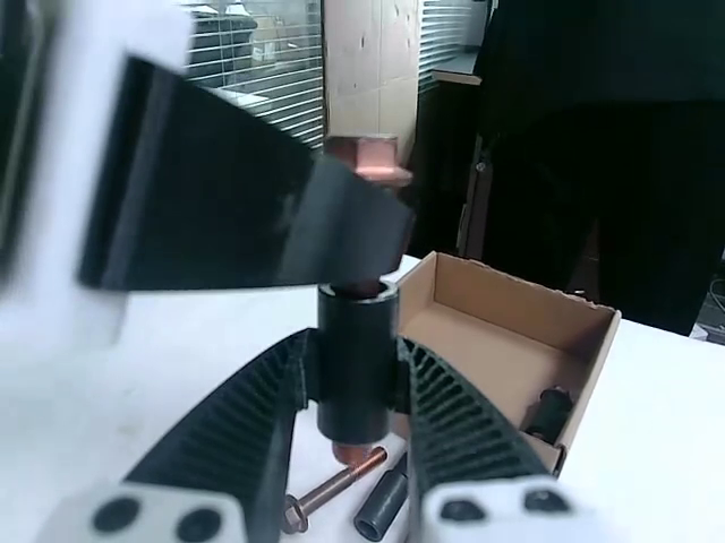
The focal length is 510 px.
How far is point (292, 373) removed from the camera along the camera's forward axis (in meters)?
0.112

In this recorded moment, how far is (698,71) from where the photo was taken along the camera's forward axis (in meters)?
0.630

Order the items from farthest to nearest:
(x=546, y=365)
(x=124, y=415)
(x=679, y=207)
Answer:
(x=679, y=207)
(x=546, y=365)
(x=124, y=415)

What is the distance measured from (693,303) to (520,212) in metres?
0.320

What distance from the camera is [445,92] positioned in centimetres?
155.1

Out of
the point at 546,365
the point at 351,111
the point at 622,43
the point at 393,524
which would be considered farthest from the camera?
the point at 351,111

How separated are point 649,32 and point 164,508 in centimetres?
74.4

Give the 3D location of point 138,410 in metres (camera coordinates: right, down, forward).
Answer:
(-0.153, 0.091, 0.334)

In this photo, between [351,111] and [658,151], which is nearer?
[658,151]

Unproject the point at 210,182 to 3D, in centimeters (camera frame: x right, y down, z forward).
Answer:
(-2.0, -1.1, 6.2)

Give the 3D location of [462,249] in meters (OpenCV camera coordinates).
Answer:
(0.215, -0.053, 1.218)

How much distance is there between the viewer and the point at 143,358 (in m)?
0.377

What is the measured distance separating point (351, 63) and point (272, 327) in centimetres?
84.9

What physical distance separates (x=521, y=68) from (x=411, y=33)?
60.6 cm

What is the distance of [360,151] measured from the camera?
0.109 m

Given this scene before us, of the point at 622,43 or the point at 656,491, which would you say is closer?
the point at 656,491

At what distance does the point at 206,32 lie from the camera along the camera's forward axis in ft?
2.816

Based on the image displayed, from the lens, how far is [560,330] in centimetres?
39.8

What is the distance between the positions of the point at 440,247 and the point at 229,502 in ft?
5.736

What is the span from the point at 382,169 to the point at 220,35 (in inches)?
35.18

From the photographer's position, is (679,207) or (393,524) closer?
(393,524)

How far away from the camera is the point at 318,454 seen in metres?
0.312

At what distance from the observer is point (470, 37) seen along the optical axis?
64.46 inches
